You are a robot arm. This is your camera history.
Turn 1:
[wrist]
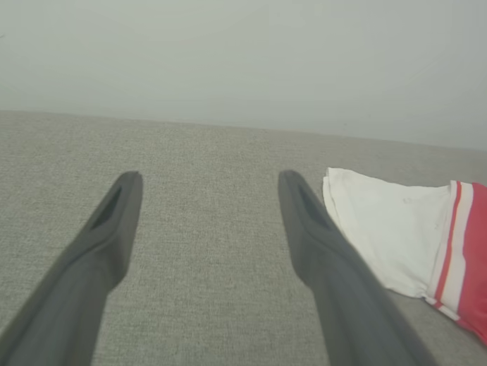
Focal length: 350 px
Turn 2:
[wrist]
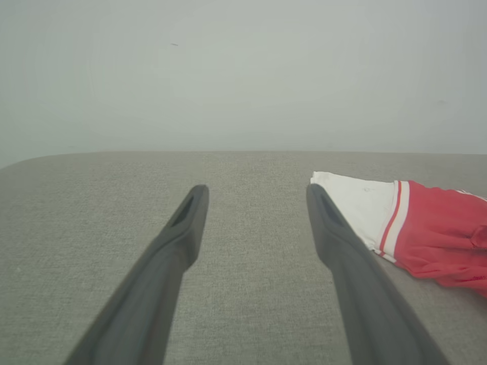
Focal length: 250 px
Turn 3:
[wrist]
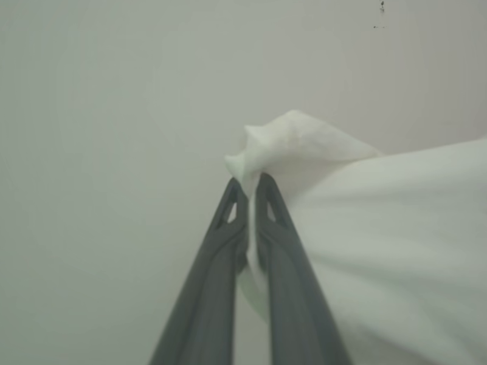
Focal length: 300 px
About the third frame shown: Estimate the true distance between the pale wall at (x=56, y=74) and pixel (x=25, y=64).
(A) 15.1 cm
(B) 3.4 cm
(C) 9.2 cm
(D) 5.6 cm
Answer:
(B) 3.4 cm
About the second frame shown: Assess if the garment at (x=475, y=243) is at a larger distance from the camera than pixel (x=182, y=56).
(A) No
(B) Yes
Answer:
(A) No
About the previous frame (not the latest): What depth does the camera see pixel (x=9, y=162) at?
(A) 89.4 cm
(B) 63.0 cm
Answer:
(B) 63.0 cm
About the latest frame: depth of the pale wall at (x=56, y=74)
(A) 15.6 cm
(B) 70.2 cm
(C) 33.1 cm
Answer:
(C) 33.1 cm
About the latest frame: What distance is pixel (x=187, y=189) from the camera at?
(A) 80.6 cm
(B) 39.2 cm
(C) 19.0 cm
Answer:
(B) 39.2 cm
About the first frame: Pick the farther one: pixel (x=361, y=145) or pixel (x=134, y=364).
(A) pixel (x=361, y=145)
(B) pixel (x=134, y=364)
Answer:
(A) pixel (x=361, y=145)
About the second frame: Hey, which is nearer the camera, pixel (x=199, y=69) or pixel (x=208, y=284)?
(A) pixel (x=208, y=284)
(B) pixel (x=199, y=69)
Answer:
(A) pixel (x=208, y=284)
